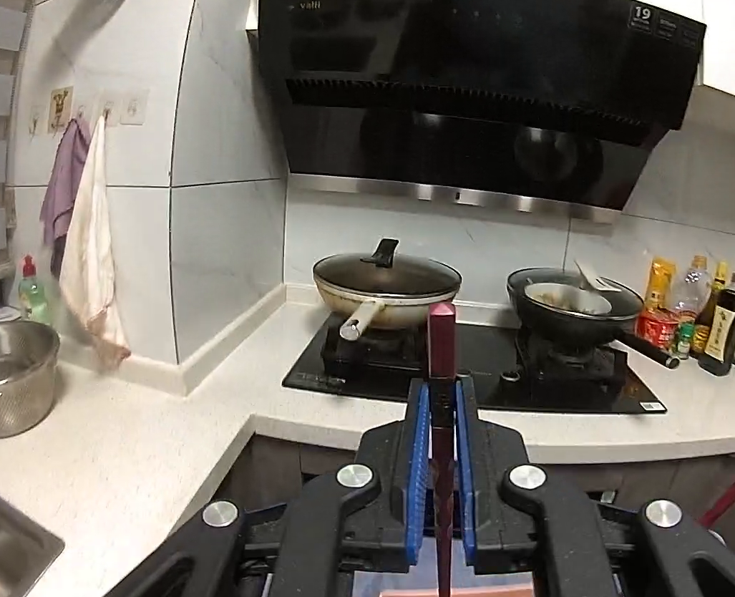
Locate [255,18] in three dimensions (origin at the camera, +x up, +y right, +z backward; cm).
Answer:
(54.8, -24.8, -73.4)

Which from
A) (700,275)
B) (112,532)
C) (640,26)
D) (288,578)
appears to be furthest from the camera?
(700,275)

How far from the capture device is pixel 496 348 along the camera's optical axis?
1.017 metres

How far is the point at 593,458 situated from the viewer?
643 mm

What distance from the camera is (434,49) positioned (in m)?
0.718

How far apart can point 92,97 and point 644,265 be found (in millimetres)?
1411

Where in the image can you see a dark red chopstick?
[441, 341]

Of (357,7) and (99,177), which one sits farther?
(357,7)

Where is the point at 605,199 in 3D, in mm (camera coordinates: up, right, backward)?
(252, 600, -984)

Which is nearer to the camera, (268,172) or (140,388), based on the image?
(140,388)

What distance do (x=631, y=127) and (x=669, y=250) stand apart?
48.4cm

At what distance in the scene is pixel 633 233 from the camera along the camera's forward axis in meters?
1.075

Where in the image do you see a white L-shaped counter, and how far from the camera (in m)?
(119, 455), 0.544 m

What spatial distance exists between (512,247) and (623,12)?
0.689 metres

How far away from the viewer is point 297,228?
4.020ft

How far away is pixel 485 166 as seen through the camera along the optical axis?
992 mm

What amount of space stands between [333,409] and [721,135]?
4.318ft

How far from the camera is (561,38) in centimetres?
64.6

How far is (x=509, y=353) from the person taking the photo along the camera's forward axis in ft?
3.246
